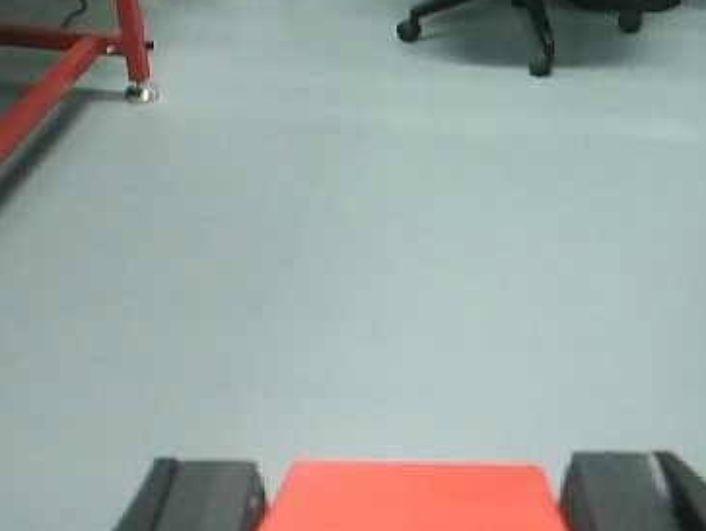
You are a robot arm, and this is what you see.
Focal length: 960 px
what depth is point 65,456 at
The camera is 1.41m from point 65,456.

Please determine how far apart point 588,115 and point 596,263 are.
Looks like 0.58m.

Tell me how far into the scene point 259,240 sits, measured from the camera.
About 1.78m.

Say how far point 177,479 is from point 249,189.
They're about 1.81m apart.

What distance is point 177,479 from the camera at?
Close to 0.11m.

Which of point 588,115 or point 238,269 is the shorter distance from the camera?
Going with point 238,269.

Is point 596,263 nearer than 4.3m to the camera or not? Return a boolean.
true

